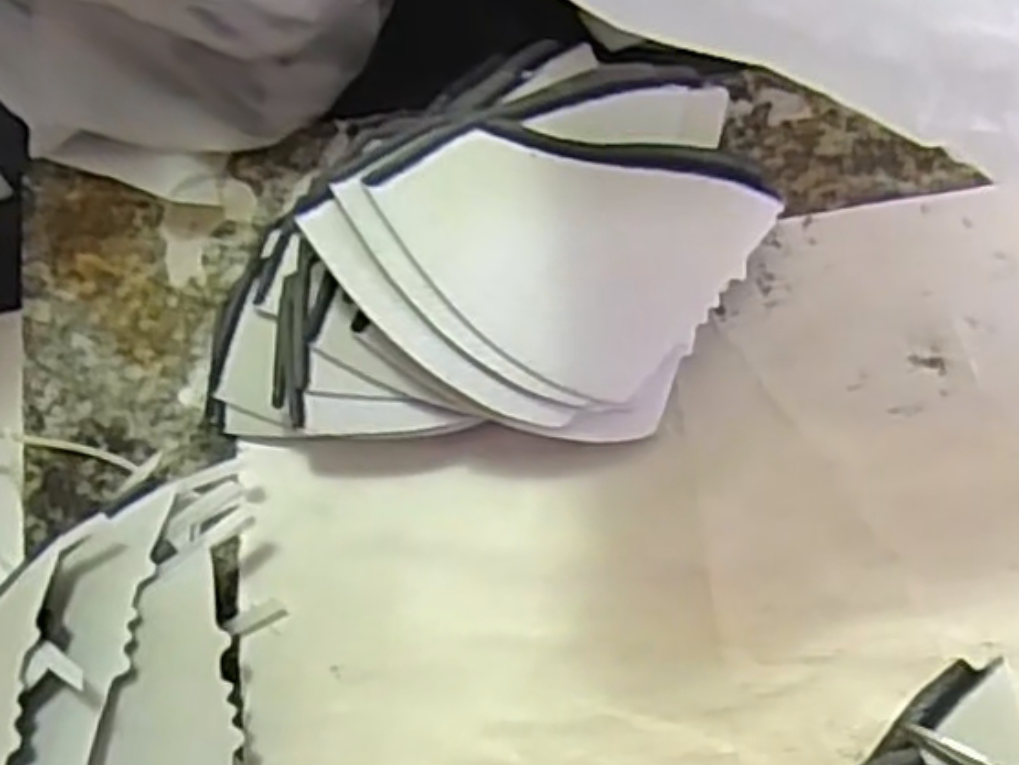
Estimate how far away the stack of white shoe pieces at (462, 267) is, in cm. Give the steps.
Edge pixels: (263, 242), (762, 242)
Actual size ≈ 11.8 cm
Size in the image = 762 - 263 = 499 px
Focal length ≈ 1130 px
Distance from the camera = focal length · actual size / size in the image = 1130 · 11.8 / 499 = 26.7 cm
